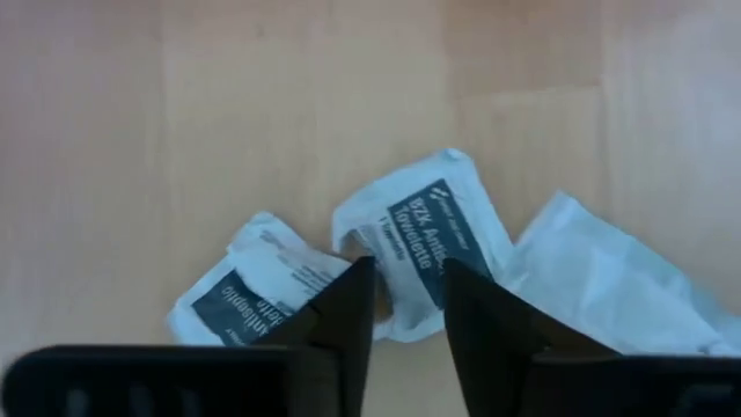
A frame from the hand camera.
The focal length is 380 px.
1. My fingers vs the small white packet near [420, 218]: how far apart, left to right? In cm, please. Reply in plain English.
Something like 0.4 centimeters right.
2. For the hand to aim right at the small white packet near [420, 218], up or down according to its camera? Reply in plain English.
The answer is up.
3. how much further forward from fingertips to the small white packet near [420, 218]
In cm, please. Reply in plain English.
1.0 centimeters along the approach axis.
